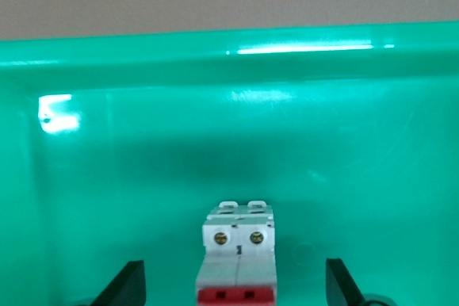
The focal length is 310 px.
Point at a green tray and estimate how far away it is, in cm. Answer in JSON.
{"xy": [254, 57], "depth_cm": 15.5}
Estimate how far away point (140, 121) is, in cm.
18.7
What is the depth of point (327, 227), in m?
0.193
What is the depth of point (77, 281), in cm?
19.9
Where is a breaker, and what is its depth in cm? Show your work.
Position in the image: (239, 280)
Edge pixels: (199, 271), (276, 271)
Span in pixels = 276 − 199 = 77 px
True span ≈ 3.5 cm
Depth = focal length × true span ÷ span in pixels = 310 × 3.5 ÷ 77 = 14.1 cm
